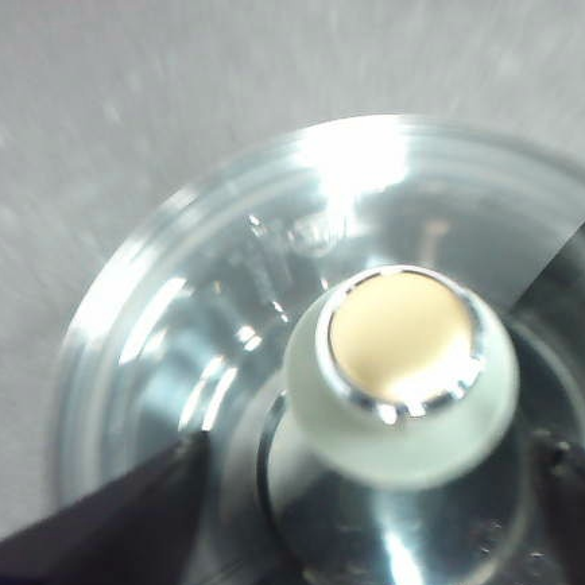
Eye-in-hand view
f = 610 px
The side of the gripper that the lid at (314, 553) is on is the left.
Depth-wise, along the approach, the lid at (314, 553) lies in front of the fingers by 12.6 cm.
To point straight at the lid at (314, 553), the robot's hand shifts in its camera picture down.
